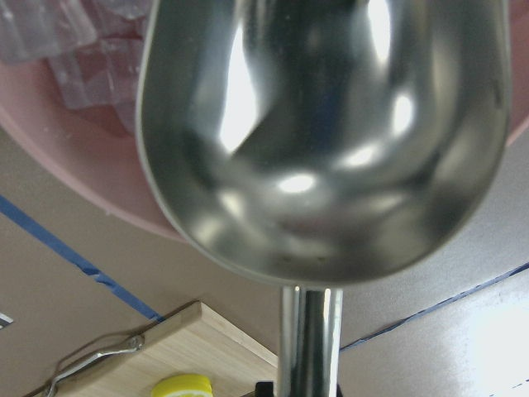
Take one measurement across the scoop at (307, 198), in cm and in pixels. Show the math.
True size ≈ 9.7 cm
Edges: (157, 198), (478, 198)
Apparent size = 478 - 157 = 321 px
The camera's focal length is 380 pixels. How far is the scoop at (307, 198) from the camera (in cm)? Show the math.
Distance = focal length * true size / apparent size = 380 * 9.7 / 321 = 11.5 cm
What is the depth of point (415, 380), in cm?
55.1
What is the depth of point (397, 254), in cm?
11.5
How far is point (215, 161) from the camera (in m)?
0.124
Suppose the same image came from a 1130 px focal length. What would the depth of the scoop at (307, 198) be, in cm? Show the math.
Distance = focal length * true size / apparent size = 1130 * 9.7 / 321 = 34.1 cm
